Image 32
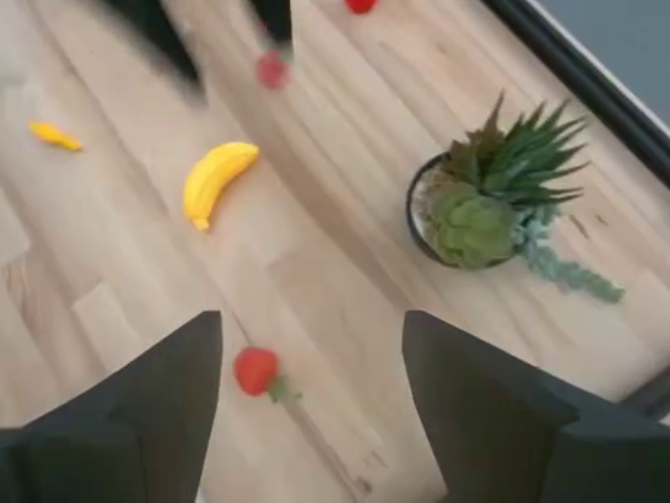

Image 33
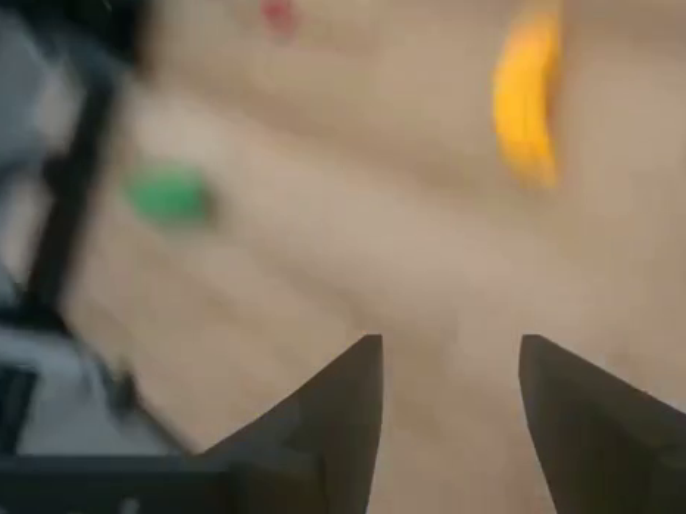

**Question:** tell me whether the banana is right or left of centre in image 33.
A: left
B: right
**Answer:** B: right

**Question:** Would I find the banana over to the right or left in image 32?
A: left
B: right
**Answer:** A: left

